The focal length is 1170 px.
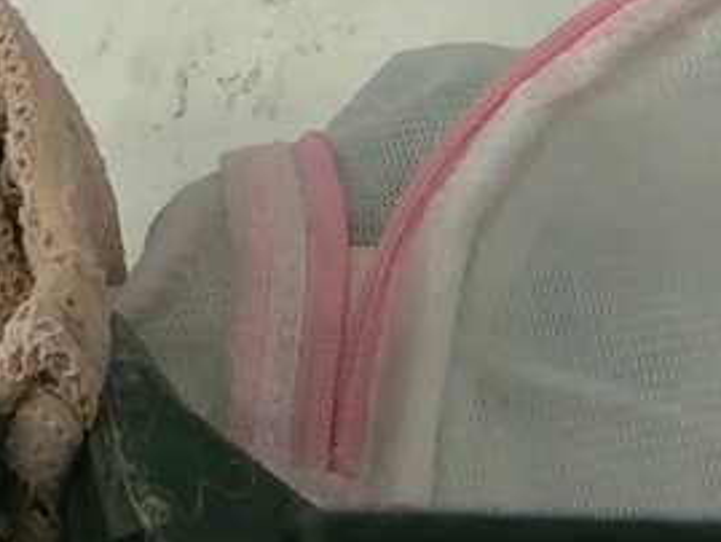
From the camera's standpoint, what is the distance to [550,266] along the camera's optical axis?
259mm

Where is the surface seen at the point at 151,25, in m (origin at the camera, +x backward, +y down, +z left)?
(-0.456, -0.097, 0.082)

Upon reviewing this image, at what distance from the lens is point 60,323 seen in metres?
0.109

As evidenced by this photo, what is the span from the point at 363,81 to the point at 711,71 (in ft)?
0.394

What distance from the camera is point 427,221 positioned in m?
0.256

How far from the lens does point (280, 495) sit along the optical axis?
8.6cm

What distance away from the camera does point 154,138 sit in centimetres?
43.3

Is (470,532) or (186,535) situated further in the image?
(186,535)

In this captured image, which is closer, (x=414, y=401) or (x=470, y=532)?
(x=470, y=532)

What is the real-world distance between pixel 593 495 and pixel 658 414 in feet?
0.065

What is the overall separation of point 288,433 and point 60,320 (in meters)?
0.125

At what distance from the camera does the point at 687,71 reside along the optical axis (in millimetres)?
262

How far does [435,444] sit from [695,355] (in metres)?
0.051

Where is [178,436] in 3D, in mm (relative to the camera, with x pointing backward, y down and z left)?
(-98, 14, 15)

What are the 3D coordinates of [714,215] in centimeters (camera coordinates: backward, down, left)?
(-25.1, -1.1, -6.6)

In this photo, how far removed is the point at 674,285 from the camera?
250 mm

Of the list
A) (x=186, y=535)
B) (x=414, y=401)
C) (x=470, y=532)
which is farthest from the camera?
(x=414, y=401)

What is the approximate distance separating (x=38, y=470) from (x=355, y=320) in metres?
0.144

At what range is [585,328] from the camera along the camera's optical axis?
0.254 metres

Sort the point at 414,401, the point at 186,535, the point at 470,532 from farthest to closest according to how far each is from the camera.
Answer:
the point at 414,401
the point at 186,535
the point at 470,532

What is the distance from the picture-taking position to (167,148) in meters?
0.424

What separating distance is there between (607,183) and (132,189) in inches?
8.66
